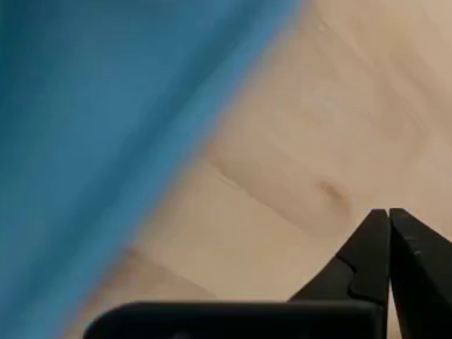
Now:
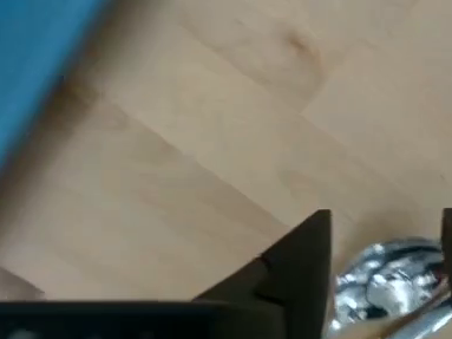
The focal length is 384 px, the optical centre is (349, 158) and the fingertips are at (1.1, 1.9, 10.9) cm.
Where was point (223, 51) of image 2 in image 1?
[268, 202]
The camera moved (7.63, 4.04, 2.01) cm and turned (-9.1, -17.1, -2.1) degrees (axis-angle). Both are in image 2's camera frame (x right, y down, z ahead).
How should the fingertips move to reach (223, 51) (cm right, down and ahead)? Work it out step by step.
Same point in image 1: (268, 202)
Lens distortion: small
With the camera's turn undone = (268, 202) rotated by (9.1, 17.1, 2.1) degrees = (384, 139)
Parallax in x = 384 − 223 = 161 px
Pixels from centre = 384 − 349 = 35 px
Depth = (focal length × move right − pixels from centre × move ahead) ÷ parallax = (384 × 7.63 − 35 × 2.01) ÷ 161 = (2929.92 − 70.35) ÷ 161 = 2859.57 ÷ 161 = 17.8 cm
Right of the camera = (x − centre x) × depth ÷ focal length = (223 − 349) × 17.8 ÷ 384 = -5.8 cm
Down from the camera = (y − centre y) × depth ÷ focal length = (51 − 158) × 17.8 ÷ 384 = -5.0 cm
Offset = (right, down, depth) − fingertips = (-5.8, -5.0, 17.8) − (1.1, 1.9, 10.9) = (-6.9, -6.9, 6.9) cm
Between the fingers? no
